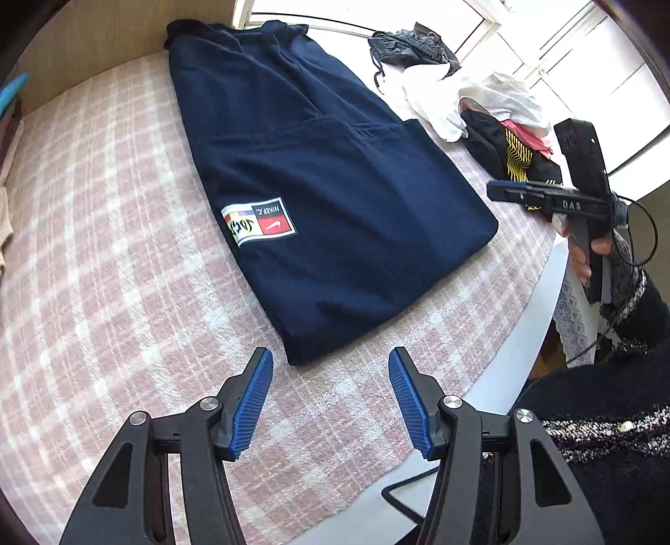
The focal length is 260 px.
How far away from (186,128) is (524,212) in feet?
1.794

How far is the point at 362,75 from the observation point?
34.1 centimetres

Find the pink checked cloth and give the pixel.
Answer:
(104,272)

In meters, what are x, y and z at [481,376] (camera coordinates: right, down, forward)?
(0.148, 0.091, 0.210)

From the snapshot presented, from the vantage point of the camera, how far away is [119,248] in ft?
0.449

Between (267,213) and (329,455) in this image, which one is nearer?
(329,455)

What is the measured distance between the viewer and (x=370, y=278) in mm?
187

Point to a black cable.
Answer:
(401, 506)

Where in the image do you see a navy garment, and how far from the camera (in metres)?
(335, 201), 0.197 metres

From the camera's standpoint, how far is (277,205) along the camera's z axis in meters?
0.181

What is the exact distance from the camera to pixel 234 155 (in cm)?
18.1

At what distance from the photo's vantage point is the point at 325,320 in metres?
0.165

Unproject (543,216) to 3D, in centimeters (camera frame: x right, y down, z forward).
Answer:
(49.3, -15.8, 42.9)

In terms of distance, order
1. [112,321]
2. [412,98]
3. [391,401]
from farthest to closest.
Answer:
[412,98]
[391,401]
[112,321]

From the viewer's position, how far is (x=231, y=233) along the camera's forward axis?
0.549 feet

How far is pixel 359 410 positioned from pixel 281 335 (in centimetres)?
7.5

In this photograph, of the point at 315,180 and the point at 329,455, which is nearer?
the point at 329,455

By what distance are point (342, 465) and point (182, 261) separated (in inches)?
6.97

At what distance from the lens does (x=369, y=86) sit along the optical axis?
0.330m

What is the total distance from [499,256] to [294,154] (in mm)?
277
